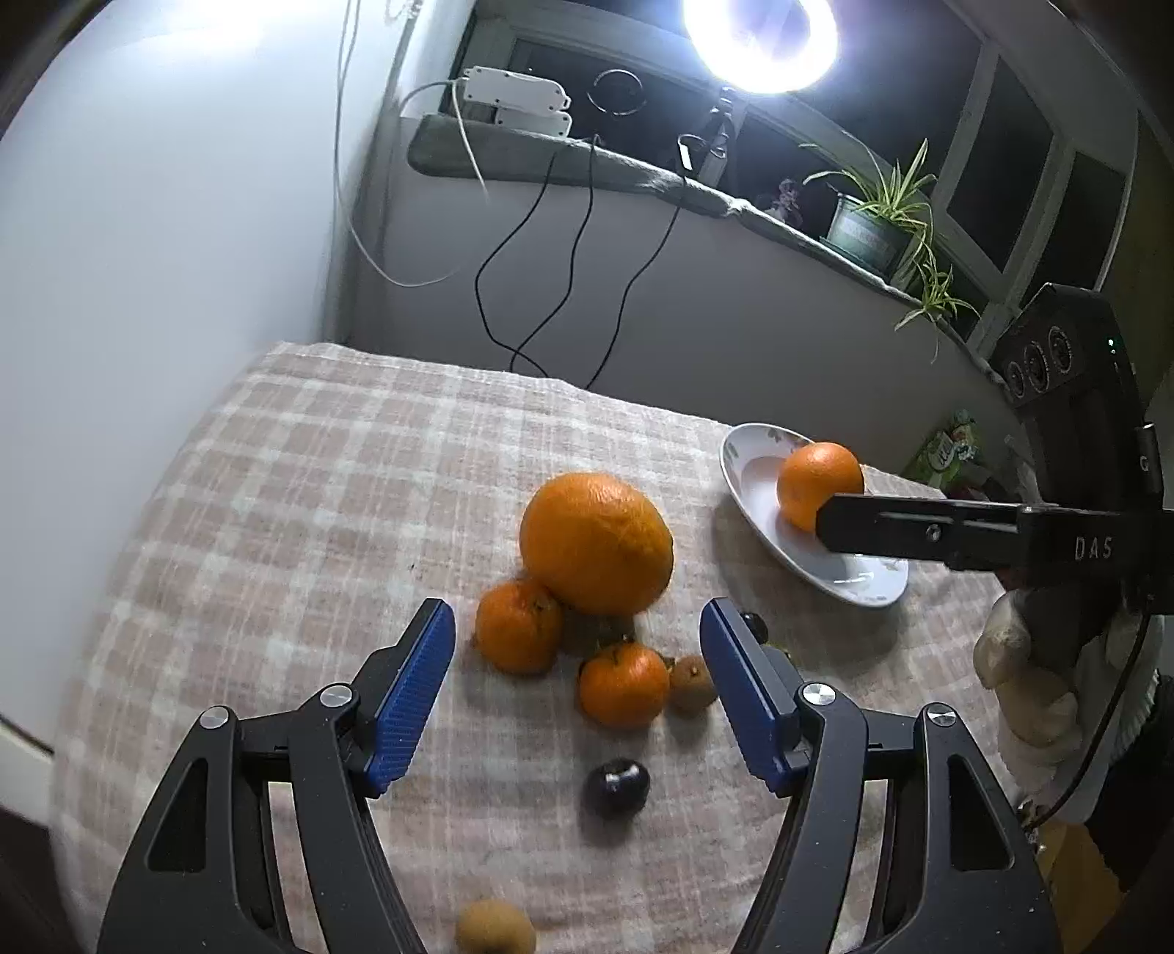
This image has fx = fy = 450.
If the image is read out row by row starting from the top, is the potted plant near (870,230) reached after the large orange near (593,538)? no
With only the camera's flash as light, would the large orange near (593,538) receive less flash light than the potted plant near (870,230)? no
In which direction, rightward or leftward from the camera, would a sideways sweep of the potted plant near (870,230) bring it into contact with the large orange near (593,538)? leftward
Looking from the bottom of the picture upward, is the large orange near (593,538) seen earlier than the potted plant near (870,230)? yes
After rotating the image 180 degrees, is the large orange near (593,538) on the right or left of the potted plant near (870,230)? right
